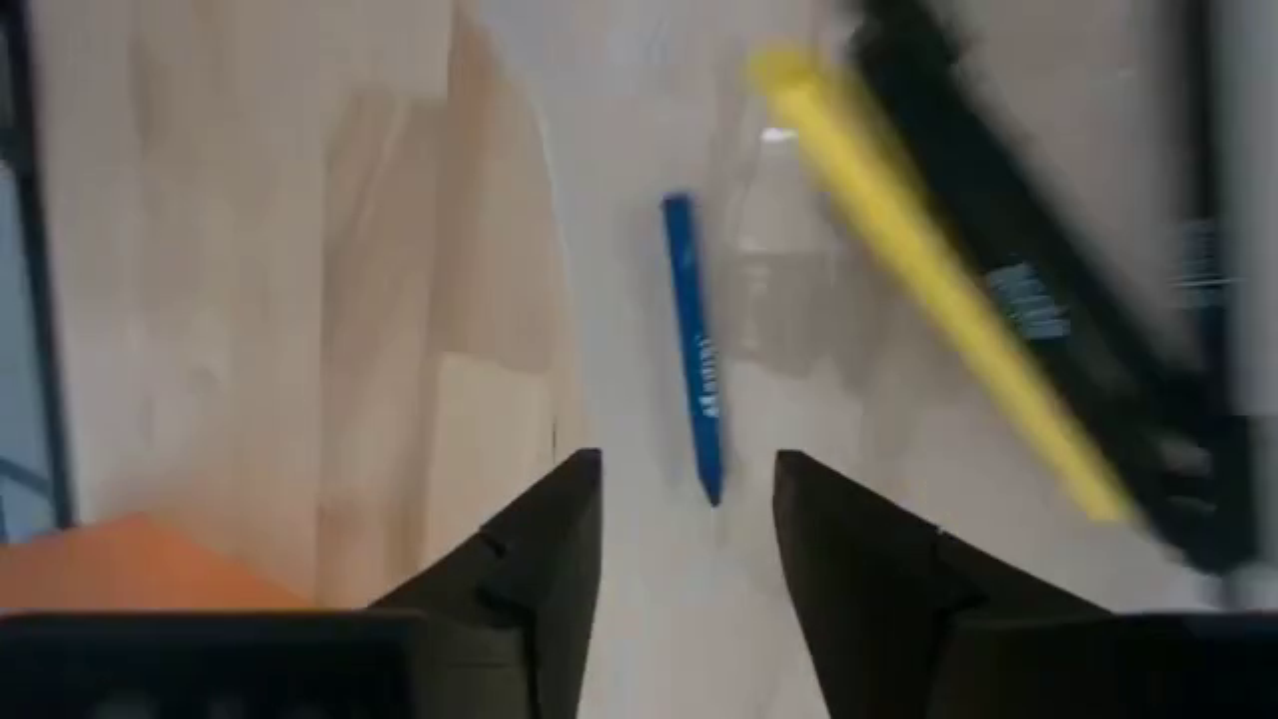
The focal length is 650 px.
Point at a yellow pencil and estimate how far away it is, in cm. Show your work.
Location: (935, 276)
Endpoints: (779, 44), (1090, 519)
Apparent size = sqrt((1090 - 779)^2 + (519 - 44)^2) = 568 px
Physical size ≈ 14.1 cm
Depth = focal length * physical size / apparent size = 650 * 14.1 / 568 = 16.1 cm
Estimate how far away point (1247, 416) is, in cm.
14.2
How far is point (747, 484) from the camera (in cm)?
18.9
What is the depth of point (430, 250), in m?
0.209
